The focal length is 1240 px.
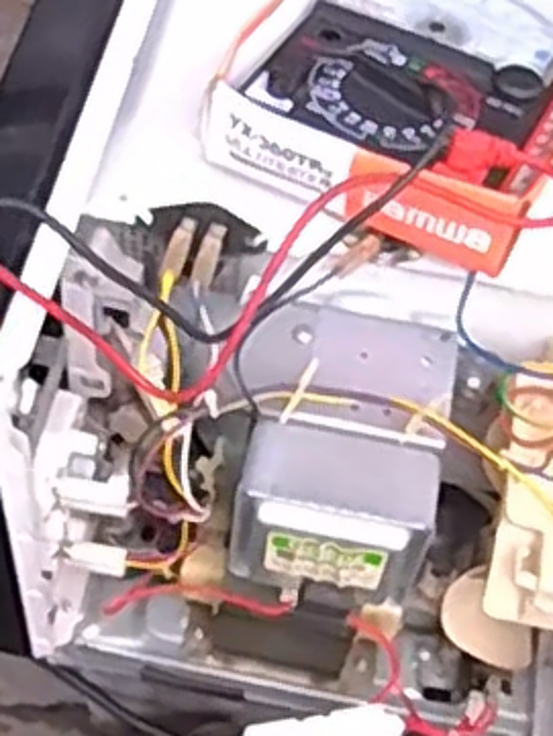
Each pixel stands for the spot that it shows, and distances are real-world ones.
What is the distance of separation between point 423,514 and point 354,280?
114mm

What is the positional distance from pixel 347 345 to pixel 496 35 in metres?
0.141

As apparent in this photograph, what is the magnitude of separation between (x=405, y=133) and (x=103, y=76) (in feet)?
0.394

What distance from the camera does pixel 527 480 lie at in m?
0.454

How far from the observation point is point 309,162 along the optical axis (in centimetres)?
45.1

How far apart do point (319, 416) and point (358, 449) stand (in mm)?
19

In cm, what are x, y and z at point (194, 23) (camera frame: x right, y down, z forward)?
(-3.6, -15.0, 54.2)

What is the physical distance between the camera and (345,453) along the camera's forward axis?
45.1 cm

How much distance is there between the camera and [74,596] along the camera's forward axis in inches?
24.21

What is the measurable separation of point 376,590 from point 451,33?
8.69 inches

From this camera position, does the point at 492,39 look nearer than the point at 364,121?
No

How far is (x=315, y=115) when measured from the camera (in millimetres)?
452

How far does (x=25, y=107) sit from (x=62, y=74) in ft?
0.068

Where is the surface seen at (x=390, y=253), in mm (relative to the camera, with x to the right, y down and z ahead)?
(44, -44, 476)

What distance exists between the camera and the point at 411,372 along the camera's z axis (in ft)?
1.548

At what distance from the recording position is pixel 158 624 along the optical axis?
2.035 feet

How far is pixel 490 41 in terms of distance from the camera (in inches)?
19.46

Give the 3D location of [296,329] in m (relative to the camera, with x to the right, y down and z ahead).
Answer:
(0.008, -0.015, 0.474)

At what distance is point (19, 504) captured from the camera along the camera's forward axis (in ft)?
1.513
